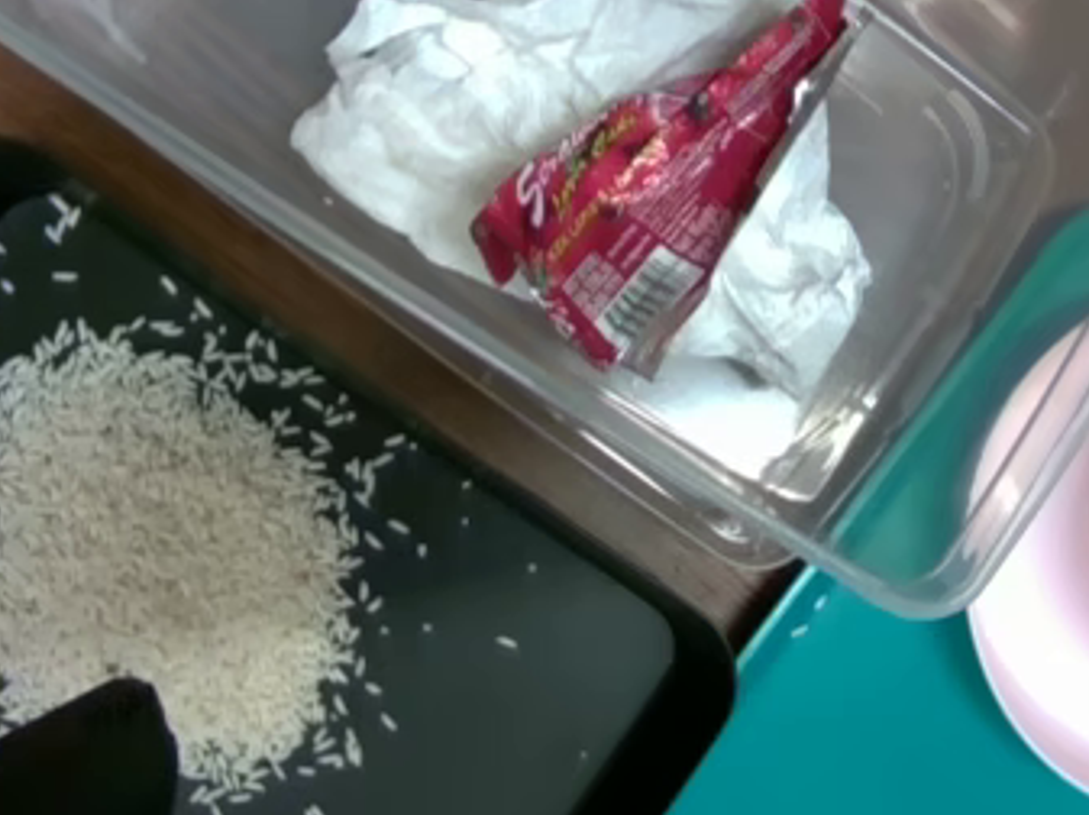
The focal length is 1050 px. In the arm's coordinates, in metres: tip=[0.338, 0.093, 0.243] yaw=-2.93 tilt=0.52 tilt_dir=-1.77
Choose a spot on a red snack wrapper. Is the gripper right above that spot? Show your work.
Red snack wrapper: at (615, 218)
Spot straight below the gripper: (500, 487)
Error right in the picture ~ 0.028 m
Error up in the picture ~ 0.080 m
Picture right, in the arm's axes = (cos(yaw), sin(yaw)) = (cos(-2.93), sin(-2.93)) = (-0.978, -0.210)
Picture up, in the arm's axes = (-sin(yaw), cos(yaw)) = (0.210, -0.978)
Move = error right * picture right + error up * picture up = 0.028 * (-0.978, -0.210) + 0.080 * (0.210, -0.978) = (-0.011, -0.084) m
Goal = tip + move = (0.338, 0.093) + (-0.011, -0.084) = (0.327, 0.009) m
Distance to move = sqrt((-0.011)**2 + (-0.084)**2) = 0.085 m
Lined up (within 0.02 m)? 0.085 >= 0.02, so no
